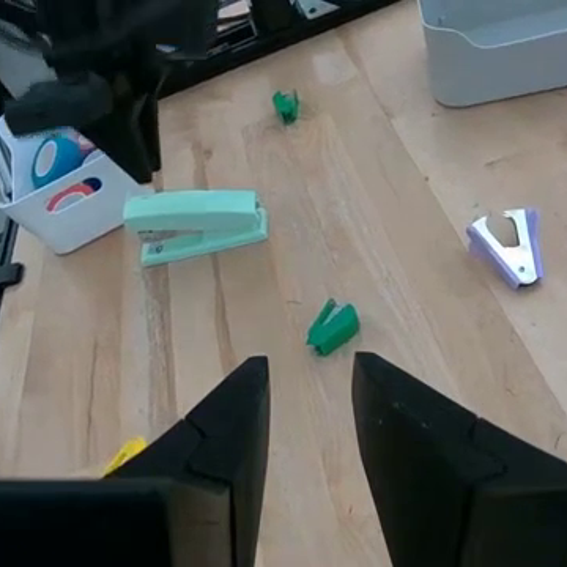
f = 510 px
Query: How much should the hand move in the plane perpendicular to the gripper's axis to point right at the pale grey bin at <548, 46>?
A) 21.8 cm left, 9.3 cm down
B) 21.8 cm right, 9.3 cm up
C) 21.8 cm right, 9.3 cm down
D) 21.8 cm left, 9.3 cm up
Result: B) 21.8 cm right, 9.3 cm up
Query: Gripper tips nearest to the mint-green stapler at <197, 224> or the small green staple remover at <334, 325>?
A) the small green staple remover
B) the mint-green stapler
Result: A) the small green staple remover
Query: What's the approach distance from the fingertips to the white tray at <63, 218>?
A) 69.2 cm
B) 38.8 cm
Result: B) 38.8 cm
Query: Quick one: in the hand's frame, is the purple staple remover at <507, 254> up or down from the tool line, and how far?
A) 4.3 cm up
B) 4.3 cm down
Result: B) 4.3 cm down
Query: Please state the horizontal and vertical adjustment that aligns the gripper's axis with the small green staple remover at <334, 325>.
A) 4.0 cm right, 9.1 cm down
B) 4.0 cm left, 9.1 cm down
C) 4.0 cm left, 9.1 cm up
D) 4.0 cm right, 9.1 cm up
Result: A) 4.0 cm right, 9.1 cm down
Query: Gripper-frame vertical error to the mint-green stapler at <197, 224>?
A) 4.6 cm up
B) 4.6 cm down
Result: B) 4.6 cm down
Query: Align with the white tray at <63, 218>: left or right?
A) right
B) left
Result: B) left
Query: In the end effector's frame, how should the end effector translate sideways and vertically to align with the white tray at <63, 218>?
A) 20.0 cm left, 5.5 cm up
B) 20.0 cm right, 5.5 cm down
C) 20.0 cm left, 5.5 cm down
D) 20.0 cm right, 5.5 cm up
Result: C) 20.0 cm left, 5.5 cm down
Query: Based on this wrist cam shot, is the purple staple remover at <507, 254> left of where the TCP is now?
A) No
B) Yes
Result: A) No
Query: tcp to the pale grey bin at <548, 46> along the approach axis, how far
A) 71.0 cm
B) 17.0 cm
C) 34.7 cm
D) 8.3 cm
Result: C) 34.7 cm
